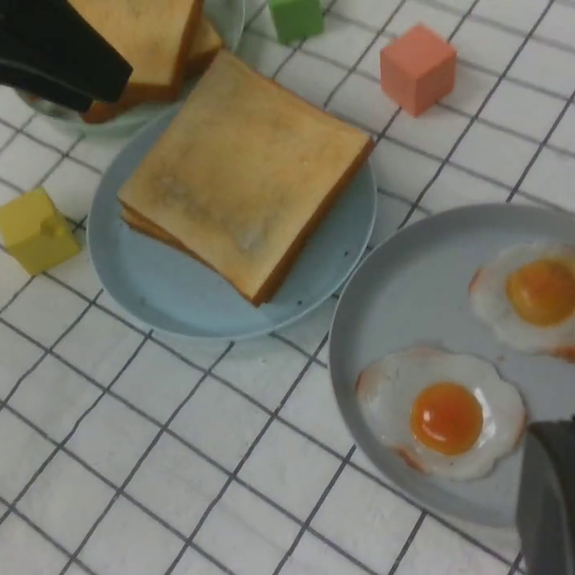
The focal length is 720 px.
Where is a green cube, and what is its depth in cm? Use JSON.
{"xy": [292, 25], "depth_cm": 53.3}
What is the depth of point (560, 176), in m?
0.454
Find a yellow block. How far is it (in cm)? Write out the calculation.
Pixel: (41, 244)
Edge pixels: (17, 198), (51, 266)
Size in pixels = √((51 - 17)² + (266 - 198)²) = 76 px
Real size ≈ 4.8 cm
Distance = focal length · real size / size in pixels = 720 · 4.8 / 76 = 45.5 cm
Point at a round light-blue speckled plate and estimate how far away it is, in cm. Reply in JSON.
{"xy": [168, 290], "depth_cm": 46.0}
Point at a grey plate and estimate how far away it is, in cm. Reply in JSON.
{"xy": [402, 306], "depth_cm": 42.7}
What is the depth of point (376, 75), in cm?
51.9
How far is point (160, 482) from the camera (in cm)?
39.9
